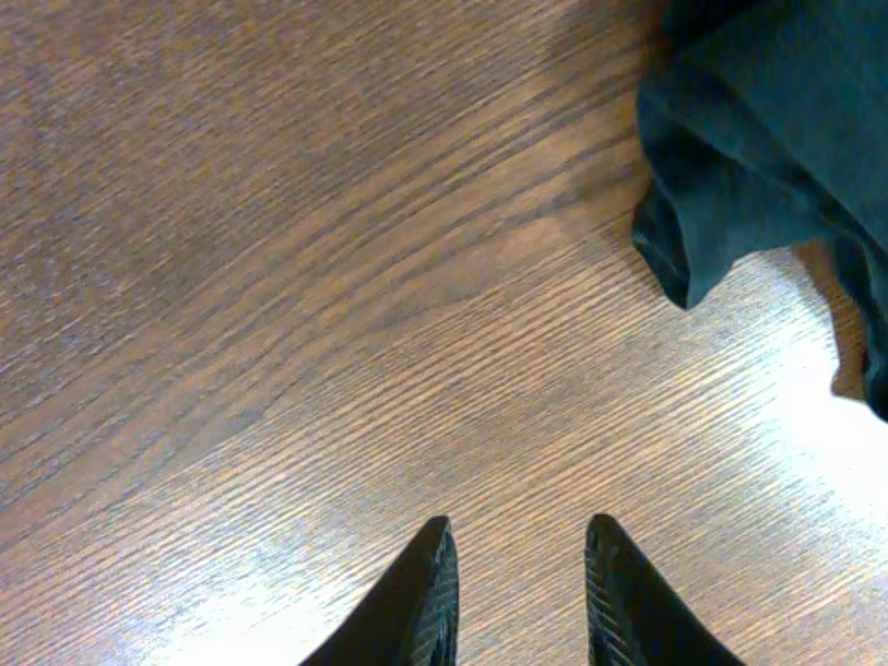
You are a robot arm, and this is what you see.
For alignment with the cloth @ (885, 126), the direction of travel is right.
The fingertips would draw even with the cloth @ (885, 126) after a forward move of 86 millimeters.
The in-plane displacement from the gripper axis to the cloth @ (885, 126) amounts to 90 millimeters to the right and 53 millimeters up.
